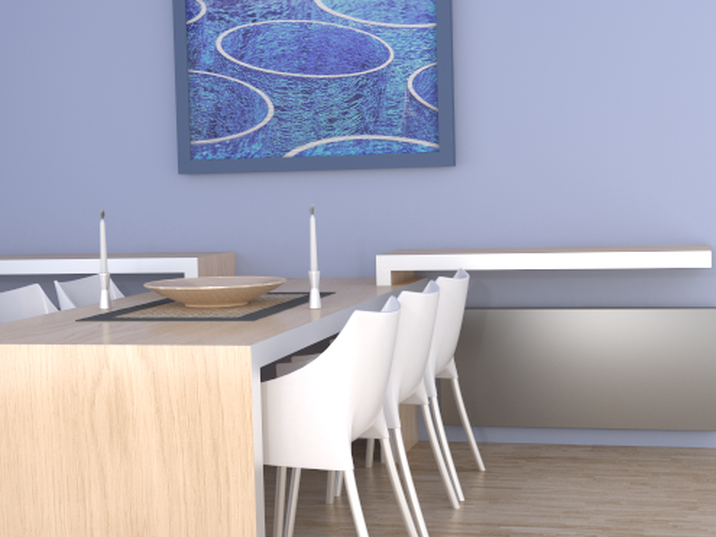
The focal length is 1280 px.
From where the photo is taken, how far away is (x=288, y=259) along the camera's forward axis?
5.72 metres

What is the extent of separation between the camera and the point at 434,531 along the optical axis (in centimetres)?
415

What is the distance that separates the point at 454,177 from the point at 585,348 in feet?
2.99

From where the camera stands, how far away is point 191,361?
132 inches

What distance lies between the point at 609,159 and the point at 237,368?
8.32 feet

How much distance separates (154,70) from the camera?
582 cm

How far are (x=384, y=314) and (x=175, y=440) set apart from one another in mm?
651

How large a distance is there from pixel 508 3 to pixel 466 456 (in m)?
1.90

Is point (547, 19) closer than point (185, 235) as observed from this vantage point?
Yes

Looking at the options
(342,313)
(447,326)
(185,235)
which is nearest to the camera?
(342,313)

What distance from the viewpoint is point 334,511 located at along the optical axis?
14.6ft

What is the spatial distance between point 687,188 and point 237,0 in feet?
6.88

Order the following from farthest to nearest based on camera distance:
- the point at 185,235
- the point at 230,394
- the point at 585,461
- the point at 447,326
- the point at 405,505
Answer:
the point at 185,235 → the point at 585,461 → the point at 447,326 → the point at 405,505 → the point at 230,394

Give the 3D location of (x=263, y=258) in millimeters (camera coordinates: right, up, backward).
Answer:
(-421, 46, -5750)

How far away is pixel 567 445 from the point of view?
5.45 metres

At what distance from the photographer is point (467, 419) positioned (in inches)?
197

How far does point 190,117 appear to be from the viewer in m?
5.72

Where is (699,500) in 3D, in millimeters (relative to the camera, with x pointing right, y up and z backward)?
(1186, -803, -4467)

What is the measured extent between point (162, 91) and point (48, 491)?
273 centimetres

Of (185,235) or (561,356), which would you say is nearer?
(561,356)

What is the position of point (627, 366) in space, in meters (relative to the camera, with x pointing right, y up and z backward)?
(1.11, -0.41, -5.30)

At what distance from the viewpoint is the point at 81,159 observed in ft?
19.5

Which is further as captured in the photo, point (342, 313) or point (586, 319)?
point (586, 319)
